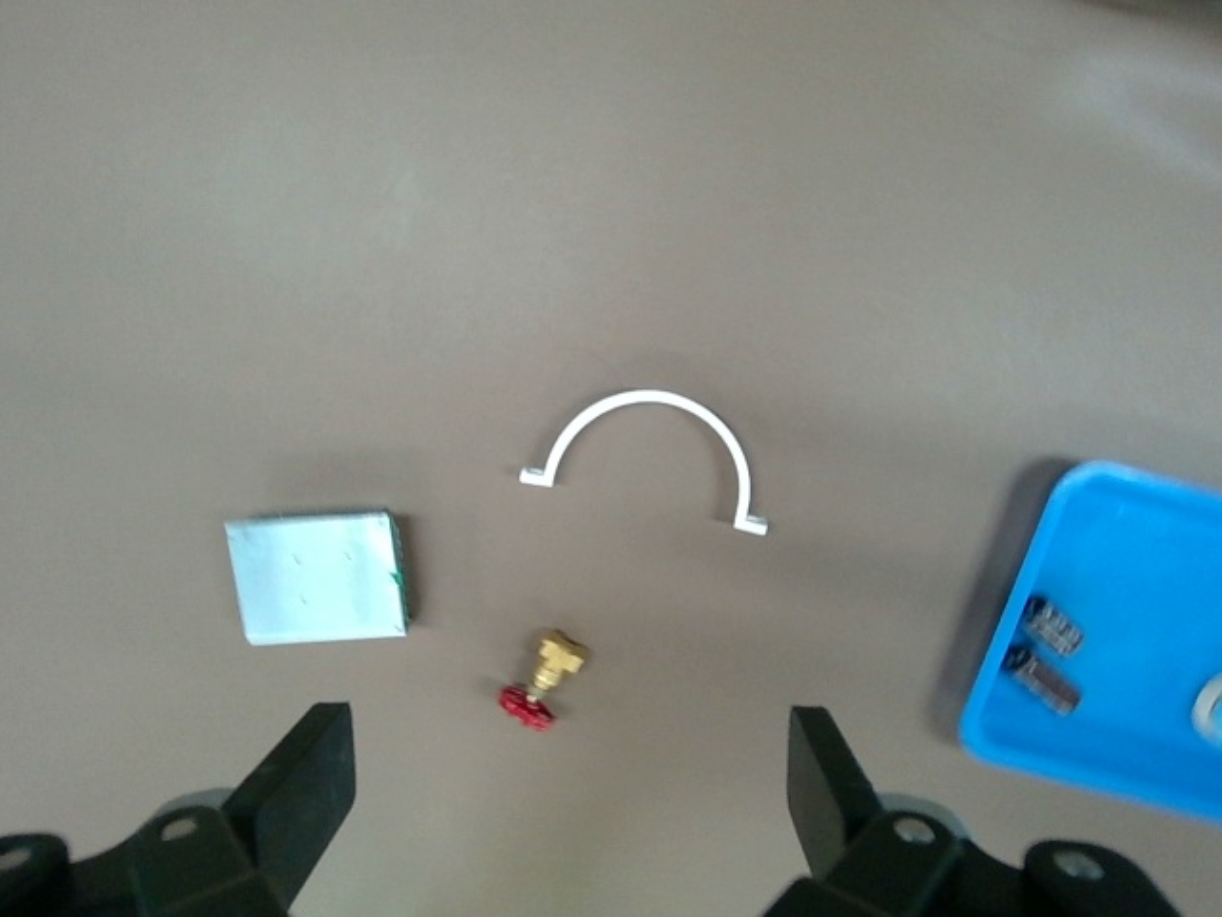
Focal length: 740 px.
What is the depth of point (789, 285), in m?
0.572
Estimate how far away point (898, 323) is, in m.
0.576
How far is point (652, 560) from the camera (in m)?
0.615
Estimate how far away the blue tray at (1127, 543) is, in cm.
62.5
